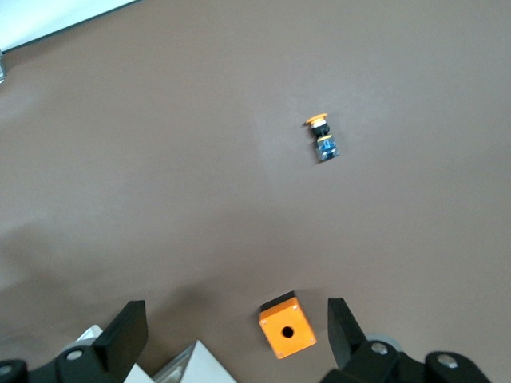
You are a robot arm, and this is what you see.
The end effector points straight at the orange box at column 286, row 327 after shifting 6.5 cm to the right and 21.8 cm down.
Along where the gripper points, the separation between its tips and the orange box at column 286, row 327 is 35.1 cm.
